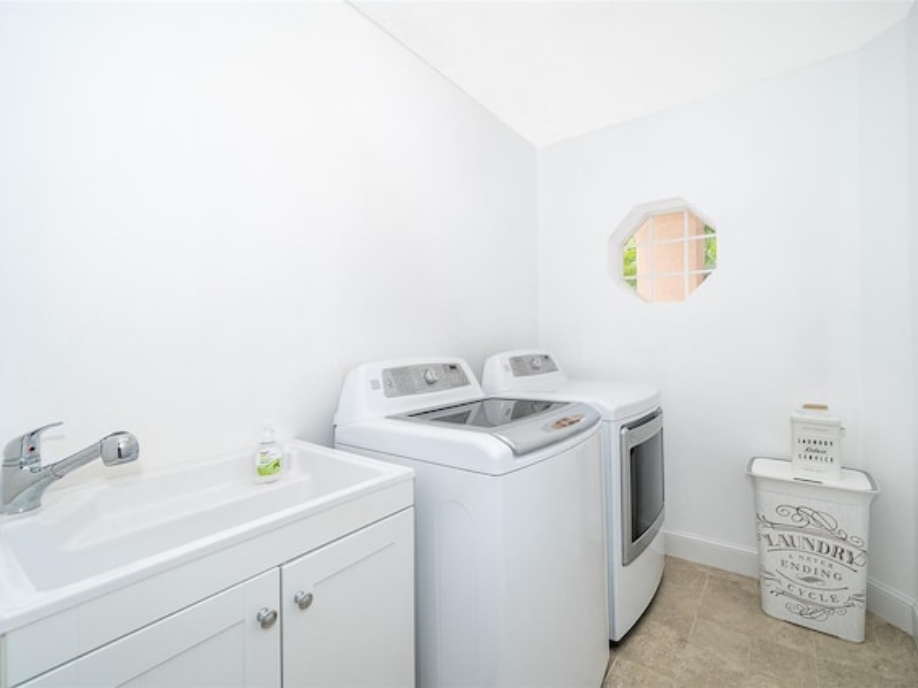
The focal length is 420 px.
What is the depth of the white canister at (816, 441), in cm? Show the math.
Endpoints: (817, 404), (817, 478)
True size ≈ 33.2 cm
Size in the image = 478 − 404 = 74 px
Depth = focal length × true size / size in the image = 420 × 33.2 / 74 = 188.4 cm
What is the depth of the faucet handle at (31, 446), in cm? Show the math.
Endpoints: (3, 449), (63, 423)
True size ≈ 13.6 cm
Size in the image = √((63 − 3)² + (449 − 423)²) = 65 px
Depth = focal length × true size / size in the image = 420 × 13.6 / 65 = 87.9 cm
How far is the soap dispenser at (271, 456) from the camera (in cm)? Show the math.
Endpoints: (268, 423), (267, 482)
True size ≈ 17.4 cm
Size in the image = √((268 − 267)² + (482 − 423)²) = 59 px
Depth = focal length × true size / size in the image = 420 × 17.4 / 59 = 123.9 cm
